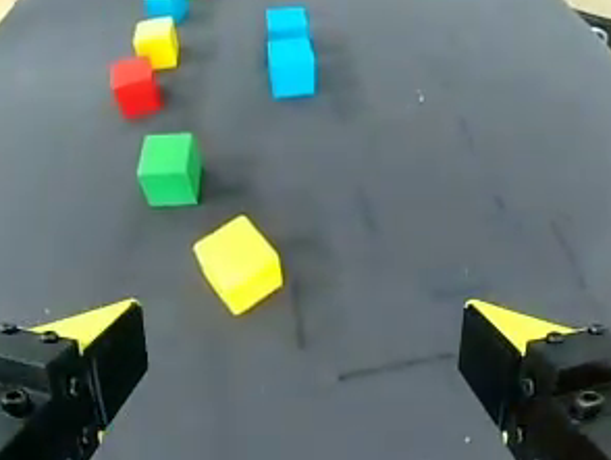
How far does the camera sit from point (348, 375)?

Roughly 19.9 centimeters.

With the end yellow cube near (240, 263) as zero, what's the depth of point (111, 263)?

The gap is 3.5 centimeters.

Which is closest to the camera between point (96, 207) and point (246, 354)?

That's point (246, 354).

